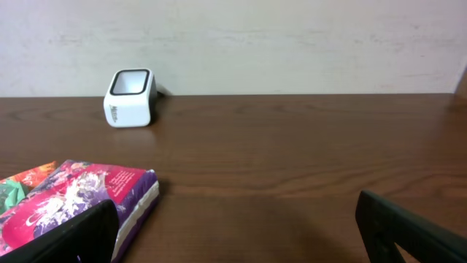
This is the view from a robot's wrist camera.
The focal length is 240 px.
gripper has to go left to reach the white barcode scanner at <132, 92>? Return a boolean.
True
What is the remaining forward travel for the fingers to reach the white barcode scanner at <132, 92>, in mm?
It's 388 mm.
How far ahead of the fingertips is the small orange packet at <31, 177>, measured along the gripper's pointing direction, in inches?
Roughly 7.2 in ahead of the tips.
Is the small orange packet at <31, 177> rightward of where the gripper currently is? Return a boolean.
False
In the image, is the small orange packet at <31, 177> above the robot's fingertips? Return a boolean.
True.
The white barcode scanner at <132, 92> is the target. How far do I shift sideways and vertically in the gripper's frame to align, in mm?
The gripper should go 201 mm left and 56 mm down.
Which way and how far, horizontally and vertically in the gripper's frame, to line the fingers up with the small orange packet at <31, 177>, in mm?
To line the gripper up with the small orange packet at <31, 177> in its own frame, it should move 267 mm left and 115 mm down.
